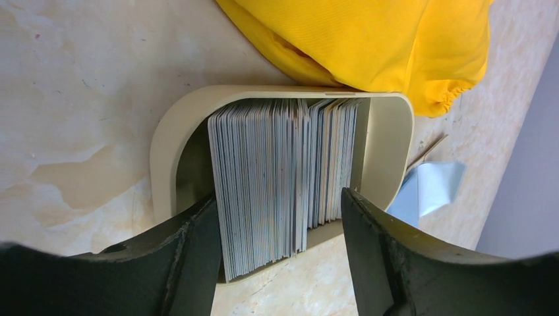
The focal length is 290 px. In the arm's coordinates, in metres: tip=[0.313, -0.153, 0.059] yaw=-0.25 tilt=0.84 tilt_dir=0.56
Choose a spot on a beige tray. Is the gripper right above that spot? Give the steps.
Beige tray: pixel (179, 153)
Spot straight below the gripper: (276, 190)
Gap right in the picture: about -0.051 m
Gap up in the picture: about 0.031 m
Picture right, in the arm's axes = (cos(yaw), sin(yaw)) = (cos(-0.25), sin(-0.25)) = (0.969, -0.247)
Picture up, in the arm's axes = (-sin(yaw), cos(yaw)) = (0.247, 0.969)
Move = gap right * picture right + gap up * picture up = -0.051 * (0.969, -0.247) + 0.031 * (0.247, 0.969) = (-0.042, 0.043) m
Target = tip + move = (0.313, -0.153) + (-0.042, 0.043) = (0.271, -0.110) m
Distance to move = sqrt((-0.042)^2 + 0.043^2) = 0.060 m
Lined up (within 0.02 m)? 0.060 >= 0.02, so no
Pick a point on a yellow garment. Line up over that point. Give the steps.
Yellow garment: pixel (406, 46)
Spot straight below the gripper: (276, 190)
Gap right in the picture: about 0.072 m
Gap up in the picture: about 0.075 m
Picture right, in the arm's axes = (cos(yaw), sin(yaw)) = (cos(-0.25), sin(-0.25)) = (0.969, -0.247)
Picture up, in the arm's axes = (-sin(yaw), cos(yaw)) = (0.247, 0.969)
Move = gap right * picture right + gap up * picture up = 0.072 * (0.969, -0.247) + 0.075 * (0.247, 0.969) = (0.088, 0.055) m
Target = tip + move = (0.313, -0.153) + (0.088, 0.055) = (0.401, -0.098) m
Distance to move = sqrt(0.088^2 + 0.055^2) = 0.104 m
Lined up before the move (within 0.02 m)? 0.104 >= 0.02, so no
